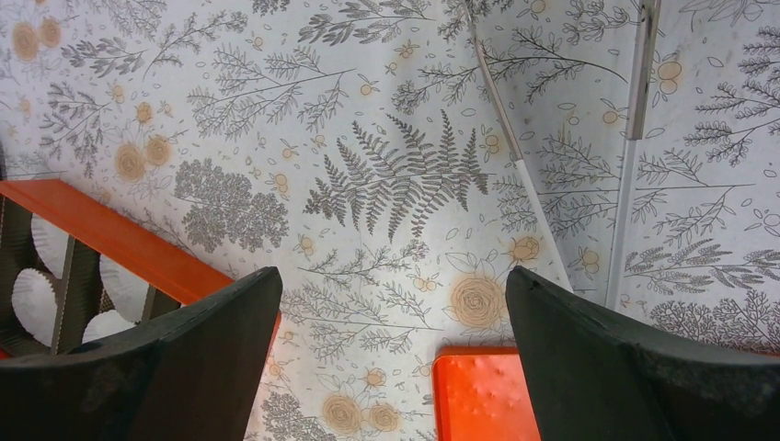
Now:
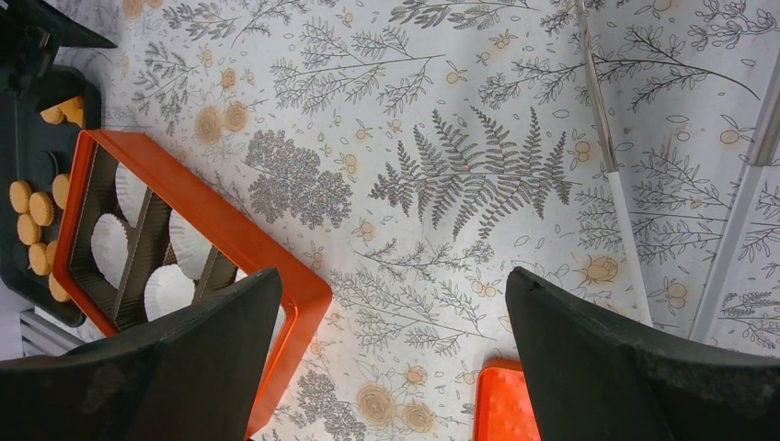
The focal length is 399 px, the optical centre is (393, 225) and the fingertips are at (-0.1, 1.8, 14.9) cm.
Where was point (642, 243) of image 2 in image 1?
[555, 220]
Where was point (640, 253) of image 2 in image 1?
[555, 229]
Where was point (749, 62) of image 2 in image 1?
[614, 51]
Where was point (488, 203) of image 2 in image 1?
[417, 203]
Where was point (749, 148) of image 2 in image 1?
[626, 125]
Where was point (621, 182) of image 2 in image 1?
[527, 168]
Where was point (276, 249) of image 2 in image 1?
[218, 278]
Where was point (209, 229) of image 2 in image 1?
[144, 268]
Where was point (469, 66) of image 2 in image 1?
[380, 77]
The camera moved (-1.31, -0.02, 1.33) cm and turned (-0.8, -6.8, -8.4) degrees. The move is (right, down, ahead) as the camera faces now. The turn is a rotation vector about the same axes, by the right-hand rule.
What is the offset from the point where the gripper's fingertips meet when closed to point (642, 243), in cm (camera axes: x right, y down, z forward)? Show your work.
Match in image 1: (555, 220)
Lens distortion: small, but the shift is too small to rely on once the turn is undone
Depth by eye ≈ 25.7 cm
Right of the camera ≈ 16.2 cm
Down from the camera ≈ 1.2 cm
Offset = (right, down, depth) - fingertips = (16.2, 1.2, 25.7) - (-0.1, 1.8, 14.9) = (16.3, -0.6, 10.8) cm
Is that point where the fingertips would close? no
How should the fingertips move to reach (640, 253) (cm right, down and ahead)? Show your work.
Match in image 1: (555, 229)
Lens distortion: small, but the shift is too small to rely on once the turn is undone
Depth by eye ≈ 25.8 cm
Right of the camera = (x - centre x) · depth / focal length = (640 - 393) · 25.8 / 399 = 16.0 cm
Down from the camera = (y - centre y) · depth / focal length = (253 - 225) · 25.8 / 399 = 1.8 cm
Offset = (right, down, depth) - fingertips = (16.0, 1.8, 25.8) - (-0.1, 1.8, 14.9) = (16.1, 0.0, 10.9) cm
Is that point where the fingertips would close? no
